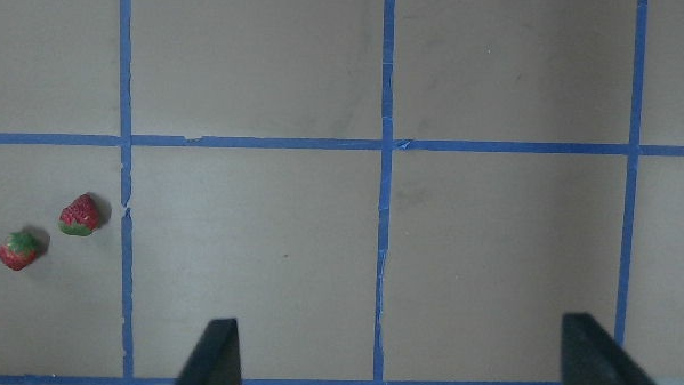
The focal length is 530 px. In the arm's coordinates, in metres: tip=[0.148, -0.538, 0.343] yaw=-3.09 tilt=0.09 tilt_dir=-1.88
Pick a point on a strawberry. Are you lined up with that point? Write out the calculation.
Strawberry: pixel (79, 216)
Where the gripper would land: (363, 190)
Error right in the image: about -0.255 m
Error up in the image: about -0.012 m
Image right, in the arm's axes = (cos(yaw), sin(yaw)) = (cos(-3.09), sin(-3.09)) = (-0.999, -0.052)
Image up, in the arm's axes = (-sin(yaw), cos(yaw)) = (0.052, -0.999)
Move = error right * image right + error up * image up = -0.255 * (-0.999, -0.052) + (-0.012) * (0.052, -0.999) = (0.254, 0.025) m
Target = tip + move = (0.148, -0.538) + (0.254, 0.025) = (0.402, -0.513) m
Length of the move = sqrt(0.254^2 + 0.025^2) = 0.255 m
Lined up (within 0.02 m)? 0.255 >= 0.02, so no
